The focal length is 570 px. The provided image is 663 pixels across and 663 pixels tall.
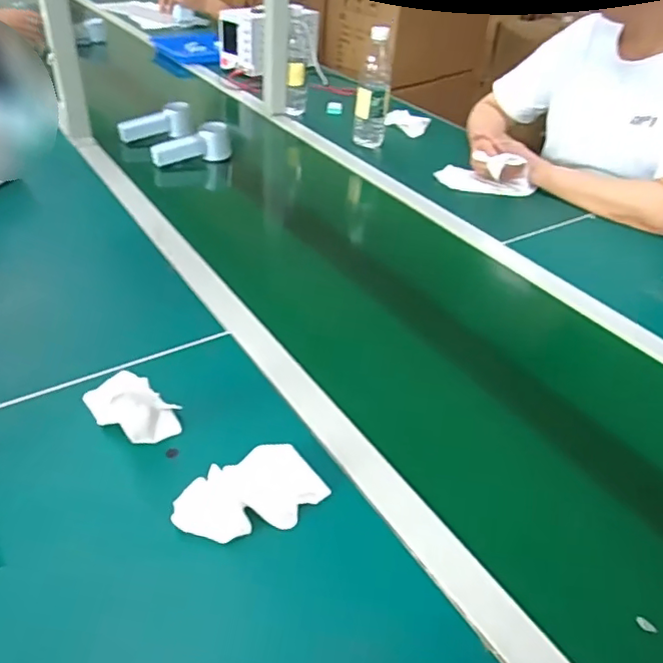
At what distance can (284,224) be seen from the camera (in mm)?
1508

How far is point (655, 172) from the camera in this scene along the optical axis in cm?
102.0

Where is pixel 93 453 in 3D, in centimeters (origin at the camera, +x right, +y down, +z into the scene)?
(-21.9, 11.2, 52.8)

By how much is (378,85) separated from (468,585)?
3.263ft

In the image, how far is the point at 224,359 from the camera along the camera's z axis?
654 millimetres

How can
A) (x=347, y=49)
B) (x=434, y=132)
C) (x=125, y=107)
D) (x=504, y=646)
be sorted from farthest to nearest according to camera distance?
(x=347, y=49), (x=125, y=107), (x=434, y=132), (x=504, y=646)

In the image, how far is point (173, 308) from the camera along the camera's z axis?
73.3 cm

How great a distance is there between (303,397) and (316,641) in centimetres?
24.3

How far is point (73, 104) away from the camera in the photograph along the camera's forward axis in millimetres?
1112

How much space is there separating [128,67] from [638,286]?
5.533 ft

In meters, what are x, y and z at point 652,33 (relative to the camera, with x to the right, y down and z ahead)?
(0.586, -0.544, 1.049)

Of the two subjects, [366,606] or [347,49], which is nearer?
[366,606]

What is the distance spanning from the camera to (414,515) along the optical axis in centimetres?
49.7

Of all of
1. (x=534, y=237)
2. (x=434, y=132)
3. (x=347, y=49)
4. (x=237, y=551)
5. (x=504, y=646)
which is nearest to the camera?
(x=504, y=646)

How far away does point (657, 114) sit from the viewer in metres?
1.028

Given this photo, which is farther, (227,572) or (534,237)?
(534,237)

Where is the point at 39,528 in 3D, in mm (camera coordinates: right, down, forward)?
(-237, 160, 465)

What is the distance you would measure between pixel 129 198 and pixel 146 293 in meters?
0.259

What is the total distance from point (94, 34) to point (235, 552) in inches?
72.67

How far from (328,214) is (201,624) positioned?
111.8 cm

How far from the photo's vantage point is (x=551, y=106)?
3.947ft

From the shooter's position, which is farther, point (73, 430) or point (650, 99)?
point (650, 99)

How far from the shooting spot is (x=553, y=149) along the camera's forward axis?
1.221 metres
